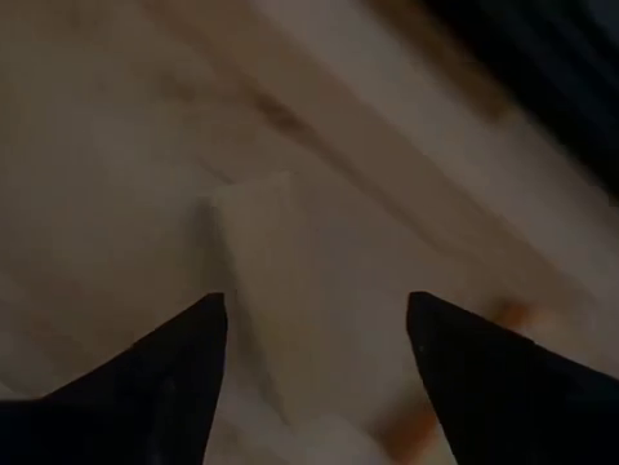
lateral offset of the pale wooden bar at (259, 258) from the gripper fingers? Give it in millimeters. About 17 millimeters left.
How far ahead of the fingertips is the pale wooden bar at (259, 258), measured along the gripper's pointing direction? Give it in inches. I'd say 0.8 inches.
